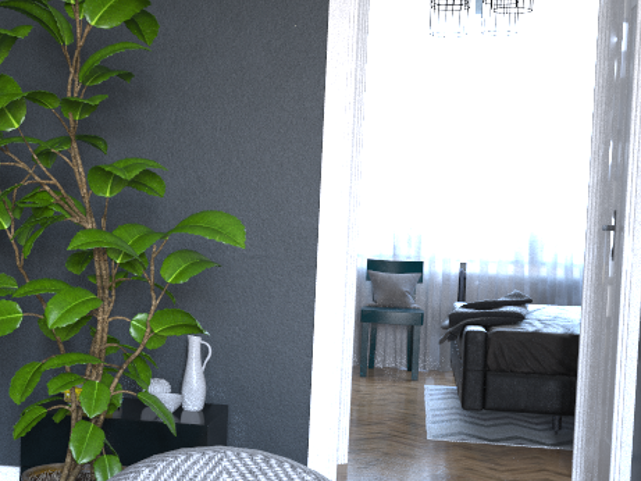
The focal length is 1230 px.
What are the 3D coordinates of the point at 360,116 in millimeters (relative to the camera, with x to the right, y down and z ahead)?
(173, -546, 5486)

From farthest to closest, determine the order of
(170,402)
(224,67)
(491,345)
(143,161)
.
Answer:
(491,345)
(224,67)
(170,402)
(143,161)

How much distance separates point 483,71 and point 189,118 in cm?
479

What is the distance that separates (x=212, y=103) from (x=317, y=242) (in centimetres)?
65

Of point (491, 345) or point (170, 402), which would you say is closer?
point (170, 402)

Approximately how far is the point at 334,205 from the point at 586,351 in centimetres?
153

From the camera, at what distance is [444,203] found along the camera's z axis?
904cm

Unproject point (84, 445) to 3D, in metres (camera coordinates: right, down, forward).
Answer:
(-0.65, 0.57, 3.35)

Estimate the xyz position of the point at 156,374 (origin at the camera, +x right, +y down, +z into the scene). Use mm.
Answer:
(-622, 509, 4634)

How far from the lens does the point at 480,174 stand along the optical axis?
904cm

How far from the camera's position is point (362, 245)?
29.8ft

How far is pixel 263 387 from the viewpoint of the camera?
4.60 m

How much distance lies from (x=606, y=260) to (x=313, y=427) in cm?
157

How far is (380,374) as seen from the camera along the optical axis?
28.6 feet

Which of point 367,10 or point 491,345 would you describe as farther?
point 491,345

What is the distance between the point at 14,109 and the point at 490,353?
3.53 meters

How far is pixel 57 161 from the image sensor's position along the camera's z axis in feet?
15.2

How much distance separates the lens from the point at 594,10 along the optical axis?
8.93m

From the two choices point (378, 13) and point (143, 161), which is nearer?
point (143, 161)

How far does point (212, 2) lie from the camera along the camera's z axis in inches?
181

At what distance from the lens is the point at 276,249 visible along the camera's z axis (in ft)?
15.1

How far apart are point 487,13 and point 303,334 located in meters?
5.02

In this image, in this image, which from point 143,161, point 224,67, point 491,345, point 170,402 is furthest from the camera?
point 491,345
